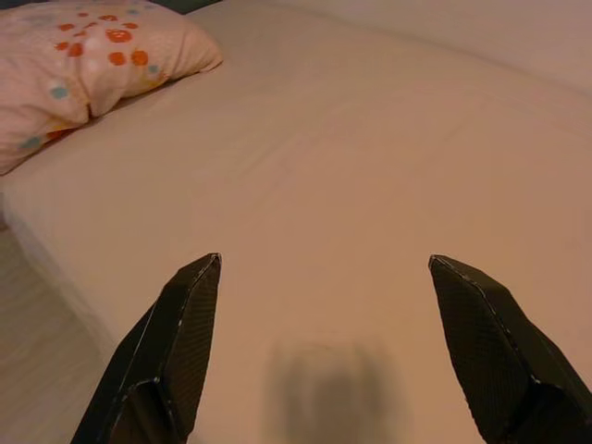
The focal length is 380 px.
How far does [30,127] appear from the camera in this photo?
2.108 feet

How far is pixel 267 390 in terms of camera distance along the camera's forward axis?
0.319m

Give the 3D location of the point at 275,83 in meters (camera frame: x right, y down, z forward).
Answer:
(-0.040, -0.262, 0.735)

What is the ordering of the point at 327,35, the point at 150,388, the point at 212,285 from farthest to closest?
the point at 327,35 → the point at 212,285 → the point at 150,388

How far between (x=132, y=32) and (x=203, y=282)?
0.786 metres

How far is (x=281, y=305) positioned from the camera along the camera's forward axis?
37.3 cm

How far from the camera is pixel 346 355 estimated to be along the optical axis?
0.338 m

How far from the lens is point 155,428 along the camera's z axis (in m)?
0.071

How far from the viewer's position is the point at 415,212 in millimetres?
462

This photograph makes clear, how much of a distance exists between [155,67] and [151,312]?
0.776 meters

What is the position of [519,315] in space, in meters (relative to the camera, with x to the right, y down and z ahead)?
(0.047, 0.020, 0.080)

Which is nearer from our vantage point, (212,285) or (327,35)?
(212,285)

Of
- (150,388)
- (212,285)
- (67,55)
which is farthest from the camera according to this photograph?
(67,55)

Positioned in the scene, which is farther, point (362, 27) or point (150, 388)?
point (362, 27)

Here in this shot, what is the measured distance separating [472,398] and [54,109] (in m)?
0.769

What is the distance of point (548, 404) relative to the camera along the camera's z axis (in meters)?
0.067

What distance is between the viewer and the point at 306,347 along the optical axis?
0.343 meters

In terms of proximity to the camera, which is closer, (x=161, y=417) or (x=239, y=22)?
(x=161, y=417)

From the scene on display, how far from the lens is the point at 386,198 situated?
1.570 ft

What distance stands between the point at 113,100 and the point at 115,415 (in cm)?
75.9

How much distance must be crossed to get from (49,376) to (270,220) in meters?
0.728

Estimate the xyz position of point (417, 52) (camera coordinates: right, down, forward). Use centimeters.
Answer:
(25.9, -35.4, 80.4)

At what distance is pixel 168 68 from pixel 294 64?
25.3cm
